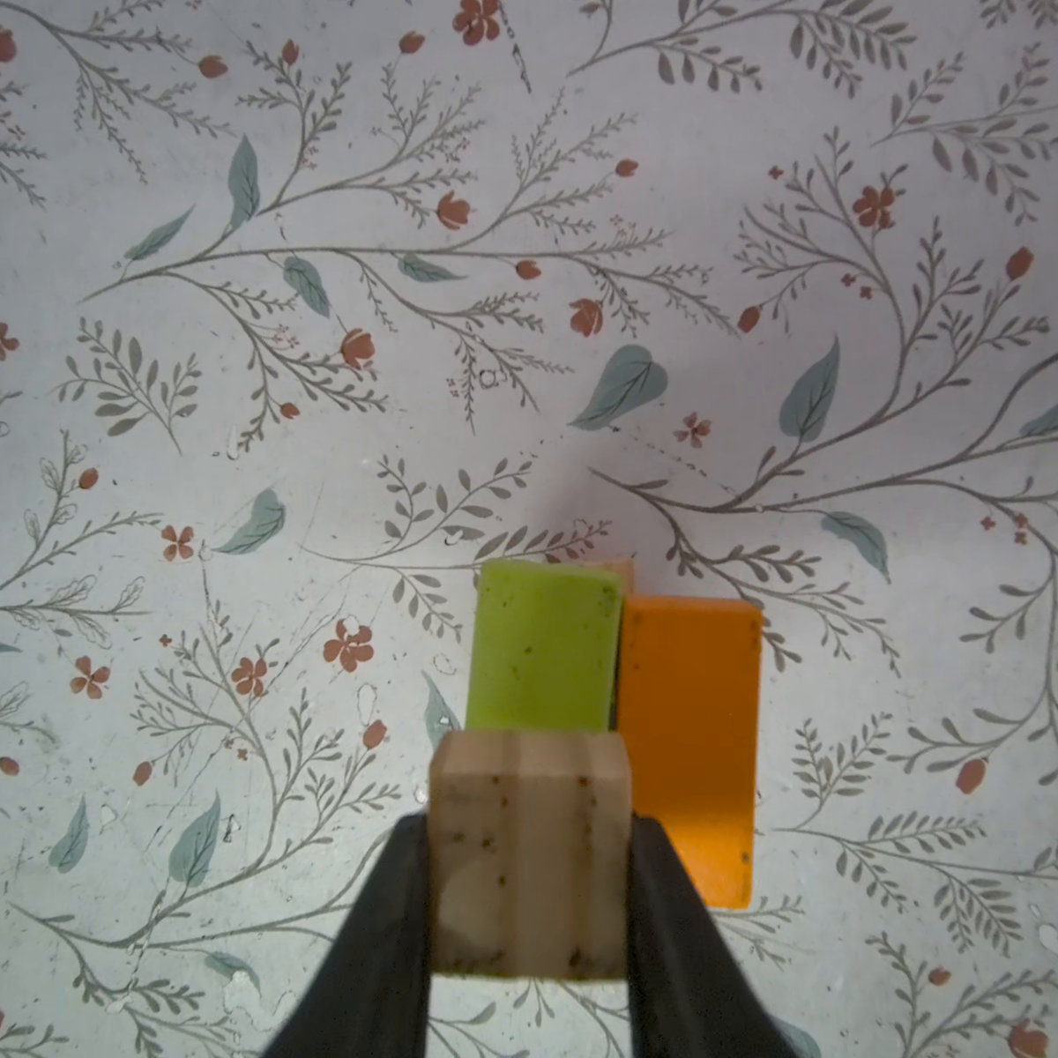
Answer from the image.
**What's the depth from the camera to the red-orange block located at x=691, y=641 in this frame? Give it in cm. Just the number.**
12.0

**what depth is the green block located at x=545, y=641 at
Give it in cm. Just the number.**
12.1

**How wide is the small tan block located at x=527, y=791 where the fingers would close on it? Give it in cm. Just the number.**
2.8

